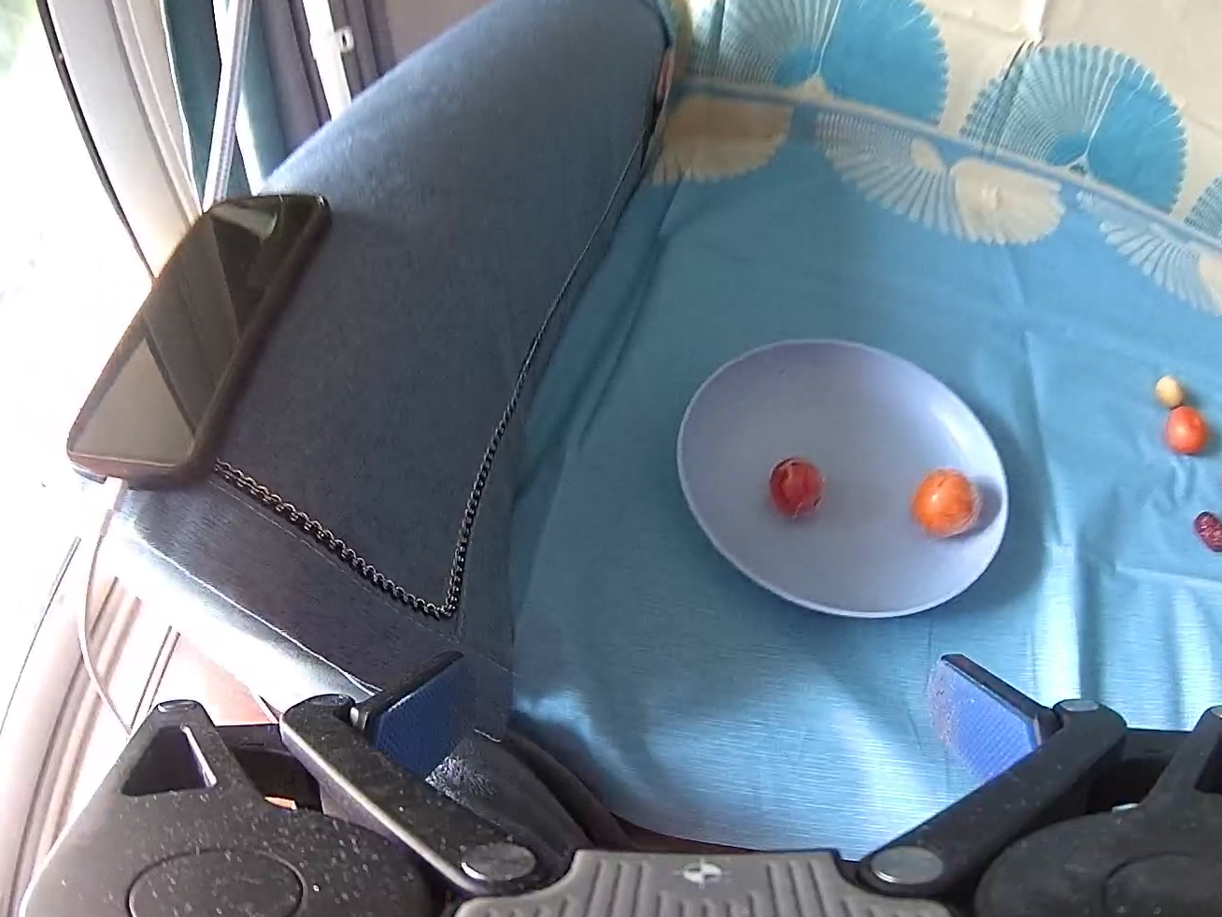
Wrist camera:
Operator: First claim: the black phone located at x=149, y=422 is closer to the camera than the red fruit located at x=792, y=480. Second claim: the red fruit located at x=792, y=480 is closer to the camera than the black phone located at x=149, y=422. Which should be rejected, the second claim or the first claim?
Robot: the second claim
Operator: From the camera's view, would pushing the black phone located at x=149, y=422 on its left side make it slide toward the red fruit located at x=792, y=480?
Robot: yes
Operator: If the arm is centered on the black phone located at x=149, y=422 and needs to be centered on the red fruit located at x=792, y=480, does it move left or right in the camera view?
Robot: right
